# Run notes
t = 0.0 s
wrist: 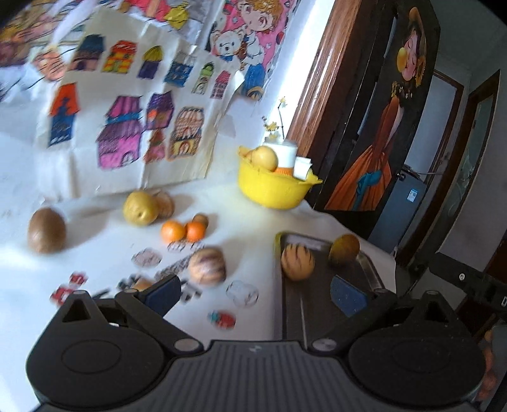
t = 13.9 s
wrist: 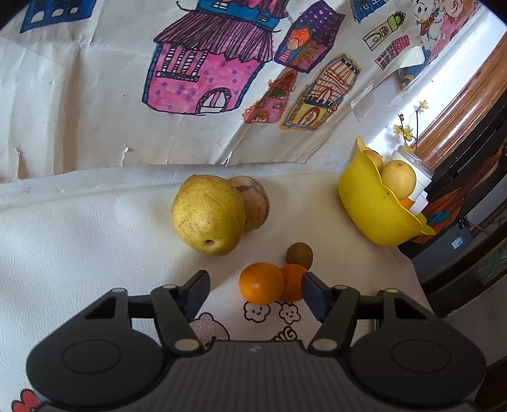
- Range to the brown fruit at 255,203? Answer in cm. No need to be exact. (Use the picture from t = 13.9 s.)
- 20 cm
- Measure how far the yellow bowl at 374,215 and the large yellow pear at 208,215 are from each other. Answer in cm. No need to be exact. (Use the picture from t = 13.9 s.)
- 28 cm
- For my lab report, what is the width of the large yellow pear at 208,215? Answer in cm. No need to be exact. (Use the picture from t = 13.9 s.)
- 5 cm
